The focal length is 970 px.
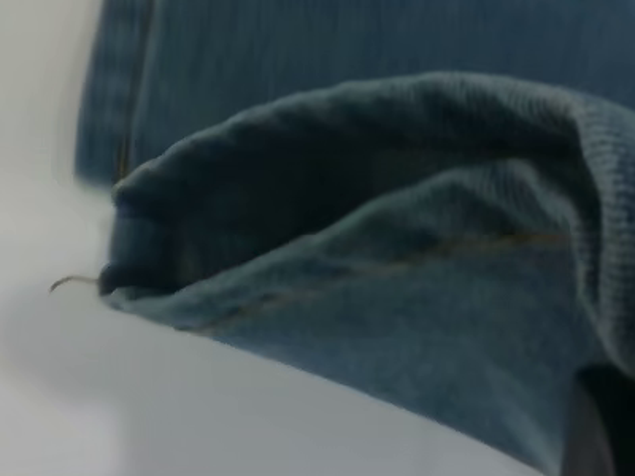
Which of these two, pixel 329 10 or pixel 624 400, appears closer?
pixel 624 400

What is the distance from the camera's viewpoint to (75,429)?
0.261 metres

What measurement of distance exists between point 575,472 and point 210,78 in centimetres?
17.6

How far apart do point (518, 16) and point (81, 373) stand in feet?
0.509

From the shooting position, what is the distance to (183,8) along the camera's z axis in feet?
0.907

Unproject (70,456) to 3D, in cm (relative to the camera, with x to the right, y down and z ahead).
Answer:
(-6.6, 5.8, 26.0)

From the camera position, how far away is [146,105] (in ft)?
0.895

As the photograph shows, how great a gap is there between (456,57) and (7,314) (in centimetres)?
14.2

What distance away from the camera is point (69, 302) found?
0.873 feet

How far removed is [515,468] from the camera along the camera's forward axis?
0.911 ft

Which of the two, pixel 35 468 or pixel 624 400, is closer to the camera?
pixel 624 400

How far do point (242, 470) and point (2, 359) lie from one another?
0.071m

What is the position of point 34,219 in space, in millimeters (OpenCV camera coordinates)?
(-78, -5, 268)

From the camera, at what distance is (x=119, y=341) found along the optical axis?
0.874 ft

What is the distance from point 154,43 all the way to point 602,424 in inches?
7.74

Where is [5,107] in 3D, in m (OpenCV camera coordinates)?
(-0.087, -0.037, 0.271)

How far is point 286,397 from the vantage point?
0.272 meters

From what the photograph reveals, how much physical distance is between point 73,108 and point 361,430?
0.399ft

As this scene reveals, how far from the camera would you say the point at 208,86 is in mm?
272

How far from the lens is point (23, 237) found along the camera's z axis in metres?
0.266
